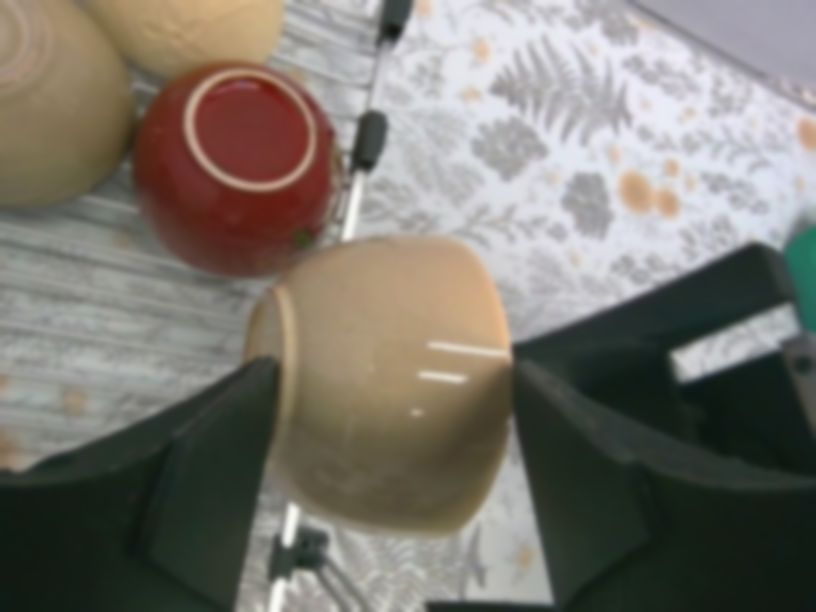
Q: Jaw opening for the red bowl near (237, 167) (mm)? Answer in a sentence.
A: The breadth of the red bowl near (237, 167) is about 103 millimetres.
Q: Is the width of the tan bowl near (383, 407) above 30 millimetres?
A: Yes
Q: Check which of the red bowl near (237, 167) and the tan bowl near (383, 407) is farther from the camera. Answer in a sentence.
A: In this photo, of the red bowl near (237, 167) and the tan bowl near (383, 407), the more distant one is the red bowl.
